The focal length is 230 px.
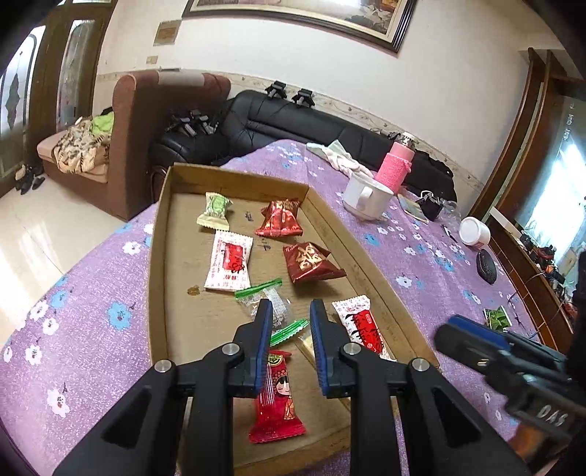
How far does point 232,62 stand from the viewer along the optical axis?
134.3cm

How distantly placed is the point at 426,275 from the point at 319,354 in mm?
325

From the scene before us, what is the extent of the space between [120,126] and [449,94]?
225.5 cm

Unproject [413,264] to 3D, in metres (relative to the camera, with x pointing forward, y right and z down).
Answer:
(0.332, 0.201, 0.031)

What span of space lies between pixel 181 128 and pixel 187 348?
1.332m

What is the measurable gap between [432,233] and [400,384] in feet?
1.772

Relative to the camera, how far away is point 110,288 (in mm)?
137

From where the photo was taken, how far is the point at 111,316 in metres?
0.122

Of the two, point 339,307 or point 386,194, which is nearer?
point 339,307

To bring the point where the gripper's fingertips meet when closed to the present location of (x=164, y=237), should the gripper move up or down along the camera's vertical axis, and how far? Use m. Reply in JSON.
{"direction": "up", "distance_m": 0.043}

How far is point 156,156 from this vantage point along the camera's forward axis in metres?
1.051

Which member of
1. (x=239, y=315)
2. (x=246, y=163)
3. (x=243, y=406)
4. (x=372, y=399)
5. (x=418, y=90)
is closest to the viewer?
(x=372, y=399)

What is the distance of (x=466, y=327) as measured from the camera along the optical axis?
11.6 centimetres

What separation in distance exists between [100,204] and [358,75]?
2064 mm

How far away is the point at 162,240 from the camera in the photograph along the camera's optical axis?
18.1 cm

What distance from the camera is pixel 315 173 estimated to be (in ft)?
1.701

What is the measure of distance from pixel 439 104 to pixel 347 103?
775mm

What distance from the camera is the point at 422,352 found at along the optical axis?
16.5 centimetres

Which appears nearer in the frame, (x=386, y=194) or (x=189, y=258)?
(x=189, y=258)

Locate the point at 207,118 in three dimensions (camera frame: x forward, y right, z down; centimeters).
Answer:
(122.7, -54.9, -83.0)

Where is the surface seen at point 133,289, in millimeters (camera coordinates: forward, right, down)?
(147, -128, 35)

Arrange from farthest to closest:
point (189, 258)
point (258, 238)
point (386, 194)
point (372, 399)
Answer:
point (386, 194) → point (258, 238) → point (189, 258) → point (372, 399)

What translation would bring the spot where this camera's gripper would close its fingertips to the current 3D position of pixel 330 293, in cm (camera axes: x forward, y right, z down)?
(9.5, 4.0, 1.4)

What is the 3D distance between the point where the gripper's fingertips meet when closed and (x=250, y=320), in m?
0.055

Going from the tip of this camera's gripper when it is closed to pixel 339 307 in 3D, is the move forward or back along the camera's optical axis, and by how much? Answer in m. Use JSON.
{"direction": "forward", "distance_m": 0.057}

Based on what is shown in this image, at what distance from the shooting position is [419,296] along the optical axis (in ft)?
0.895

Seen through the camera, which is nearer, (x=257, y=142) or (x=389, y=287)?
(x=389, y=287)
